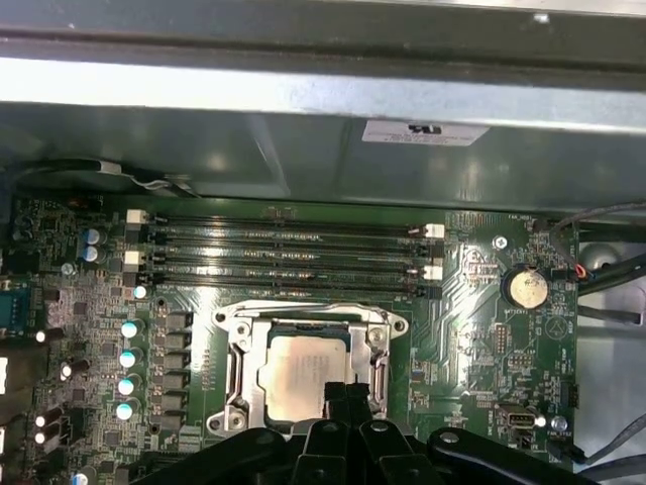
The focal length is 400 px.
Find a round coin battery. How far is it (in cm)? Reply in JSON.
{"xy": [527, 289], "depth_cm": 20.8}
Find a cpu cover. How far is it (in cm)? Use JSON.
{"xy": [243, 358], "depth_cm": 20.5}
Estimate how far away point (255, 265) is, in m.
0.211
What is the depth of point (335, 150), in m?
0.124
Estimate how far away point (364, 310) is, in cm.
21.0
